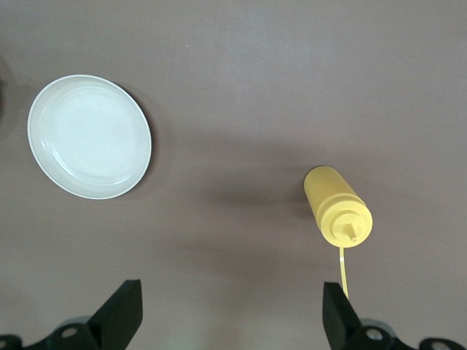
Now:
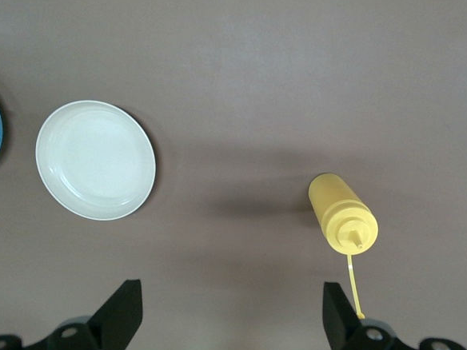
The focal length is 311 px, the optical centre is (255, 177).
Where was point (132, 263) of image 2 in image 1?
[121, 244]
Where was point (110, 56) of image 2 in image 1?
[111, 30]
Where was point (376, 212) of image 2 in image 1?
[371, 207]
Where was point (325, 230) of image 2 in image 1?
[319, 222]
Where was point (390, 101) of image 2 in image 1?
[392, 97]
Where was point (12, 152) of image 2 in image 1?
[2, 123]
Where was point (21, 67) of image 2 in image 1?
[16, 35]
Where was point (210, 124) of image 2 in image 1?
[210, 108]
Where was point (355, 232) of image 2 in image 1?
[350, 225]
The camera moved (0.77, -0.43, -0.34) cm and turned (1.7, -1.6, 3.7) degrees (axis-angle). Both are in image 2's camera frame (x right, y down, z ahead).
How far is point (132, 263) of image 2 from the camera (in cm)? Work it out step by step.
In image 1: (121, 244)
Lens distortion: small
With the camera's turn undone = (121, 244) rotated by (-1.7, 1.6, -3.7) degrees = (135, 261)
Shift in x = 135 - 132 = 3 px, too small to triangulate
Depth ≈ 56.7 cm
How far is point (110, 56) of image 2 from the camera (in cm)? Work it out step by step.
In image 1: (111, 30)
Lens distortion: small
With the camera's turn undone = (111, 30) rotated by (-1.7, 1.6, -3.7) degrees = (115, 52)
Shift in x = 115 - 110 = 5 px, too small to triangulate
Depth ≈ 48.4 cm
